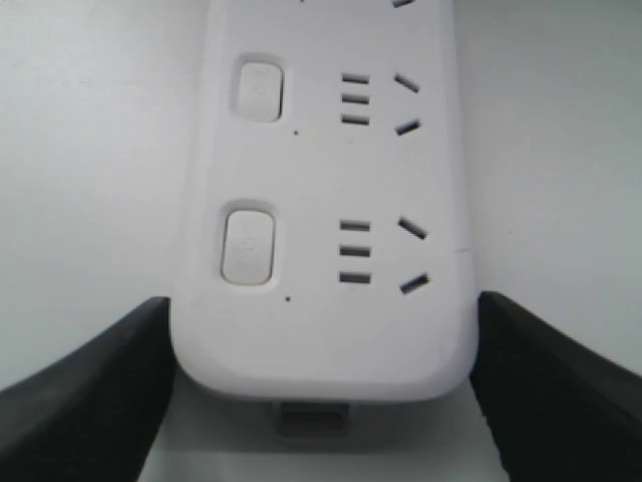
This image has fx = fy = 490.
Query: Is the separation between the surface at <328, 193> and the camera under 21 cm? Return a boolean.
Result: True
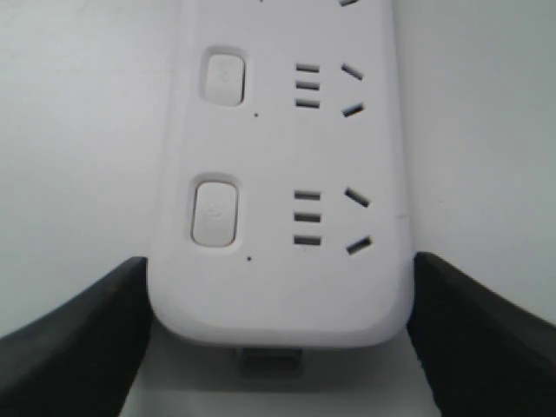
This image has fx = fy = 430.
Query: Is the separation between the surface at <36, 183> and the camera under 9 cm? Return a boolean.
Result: False
